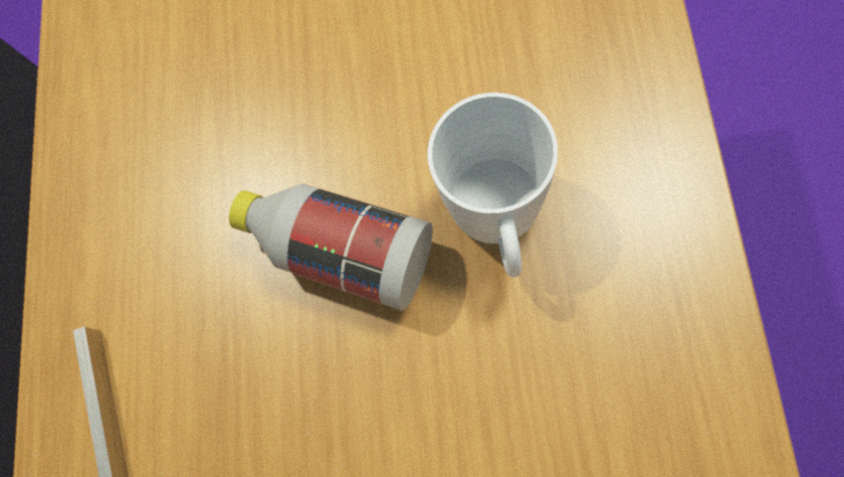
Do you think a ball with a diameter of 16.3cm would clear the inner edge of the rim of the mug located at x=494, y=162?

no

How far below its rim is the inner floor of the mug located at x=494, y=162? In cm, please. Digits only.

9.3

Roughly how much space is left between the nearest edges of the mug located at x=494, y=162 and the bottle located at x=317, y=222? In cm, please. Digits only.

1.5

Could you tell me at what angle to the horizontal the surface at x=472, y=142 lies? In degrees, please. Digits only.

86

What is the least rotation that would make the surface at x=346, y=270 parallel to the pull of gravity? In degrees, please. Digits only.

47

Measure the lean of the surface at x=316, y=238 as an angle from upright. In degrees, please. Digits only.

76

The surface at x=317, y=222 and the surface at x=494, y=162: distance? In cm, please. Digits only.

14.8

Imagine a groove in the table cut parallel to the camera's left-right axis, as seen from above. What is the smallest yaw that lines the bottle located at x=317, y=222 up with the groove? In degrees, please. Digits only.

20

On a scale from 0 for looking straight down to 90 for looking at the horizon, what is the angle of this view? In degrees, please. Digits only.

17

